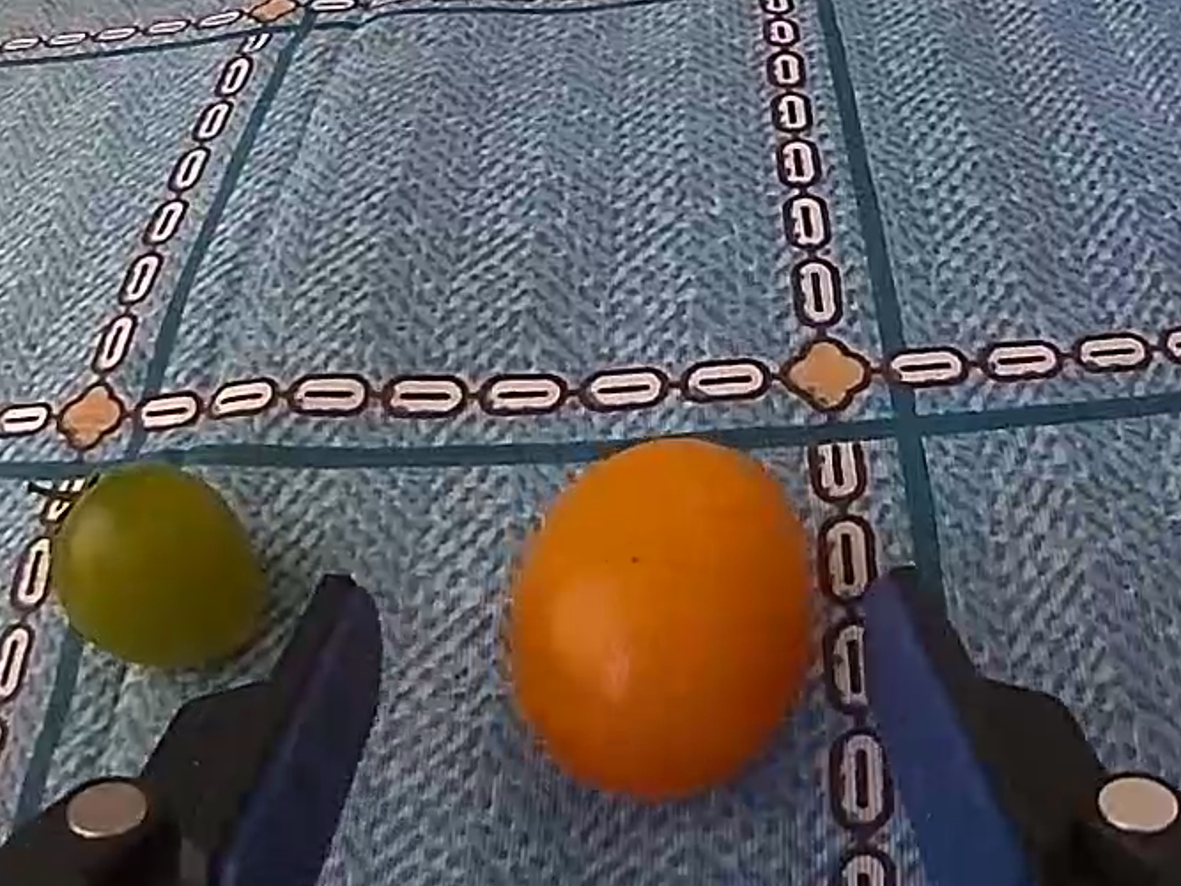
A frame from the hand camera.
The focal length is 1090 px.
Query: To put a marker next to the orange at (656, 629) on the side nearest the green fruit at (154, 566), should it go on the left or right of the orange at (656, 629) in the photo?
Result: left
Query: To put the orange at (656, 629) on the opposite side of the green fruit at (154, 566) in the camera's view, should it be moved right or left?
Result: left
